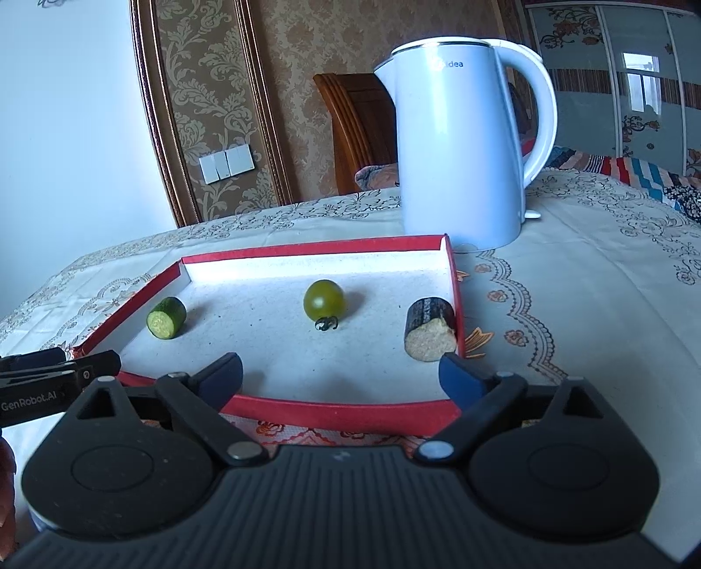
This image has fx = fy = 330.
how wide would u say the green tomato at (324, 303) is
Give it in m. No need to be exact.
To fit around the green tomato at (324, 303), the fingers should spread 0.03 meters.
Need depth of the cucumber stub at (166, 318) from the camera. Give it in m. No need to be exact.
Along the camera's viewing axis, the cucumber stub at (166, 318) is 0.28 meters out.
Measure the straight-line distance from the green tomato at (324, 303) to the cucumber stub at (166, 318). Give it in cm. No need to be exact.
The cucumber stub at (166, 318) lies at a distance from the green tomato at (324, 303) of about 16 centimeters.
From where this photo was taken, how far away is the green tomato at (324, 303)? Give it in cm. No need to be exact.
The green tomato at (324, 303) appears at a camera distance of 25 centimeters.
